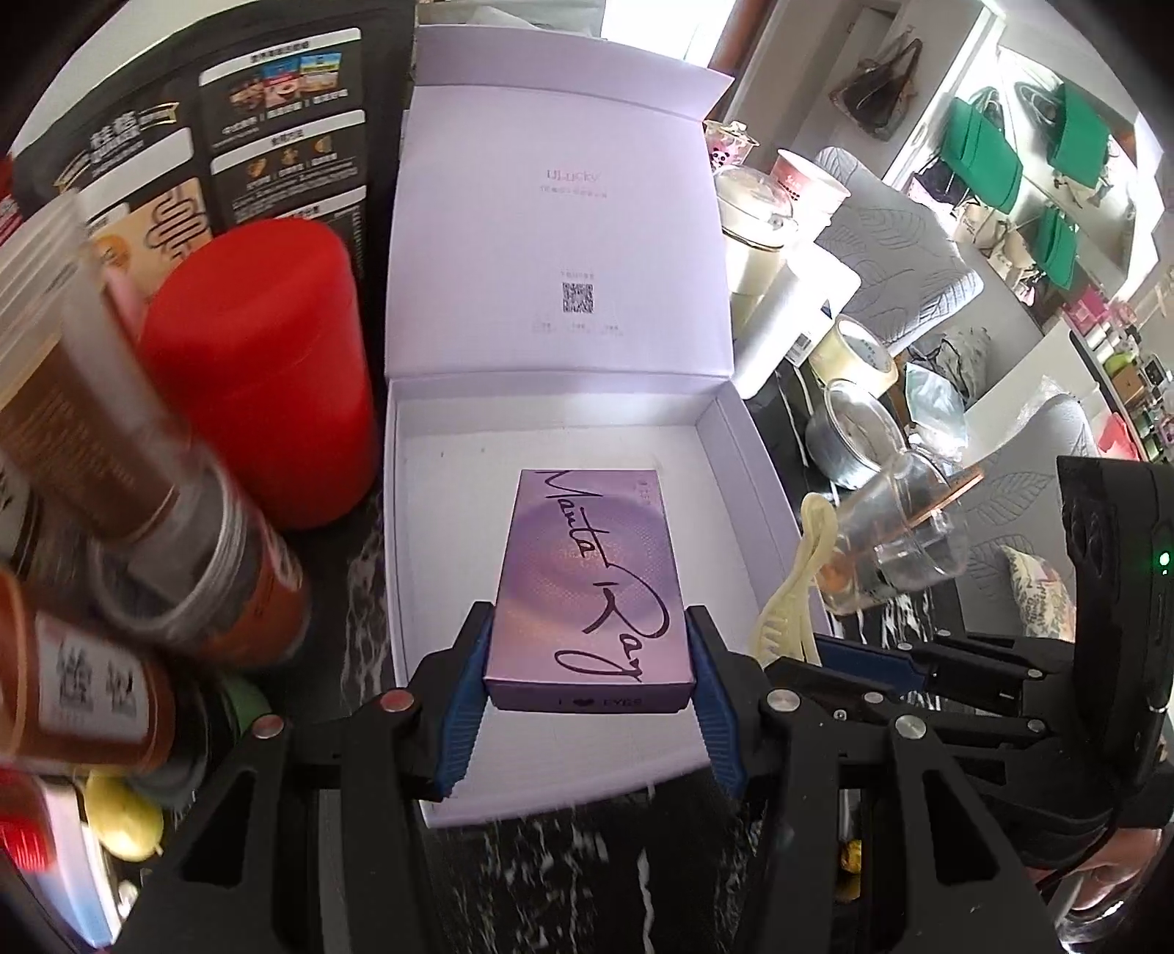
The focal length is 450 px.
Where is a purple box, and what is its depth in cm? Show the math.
Pixel: (587, 579)
Opposite edges: (497, 591), (680, 591)
Size in pixels = 680 − 497 = 183 px
Physical size ≈ 5.0 cm
Distance from the camera = focal length × physical size ÷ size in pixels = 450 × 5.0 ÷ 183 = 12.3 cm
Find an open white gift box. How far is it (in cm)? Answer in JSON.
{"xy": [439, 470], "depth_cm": 27.0}
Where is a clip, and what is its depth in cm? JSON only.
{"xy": [799, 573], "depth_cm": 14.9}
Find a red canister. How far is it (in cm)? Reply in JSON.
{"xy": [257, 366], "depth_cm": 12.7}
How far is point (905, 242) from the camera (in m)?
0.48
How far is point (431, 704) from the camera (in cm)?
7.9
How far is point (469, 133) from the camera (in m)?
0.22
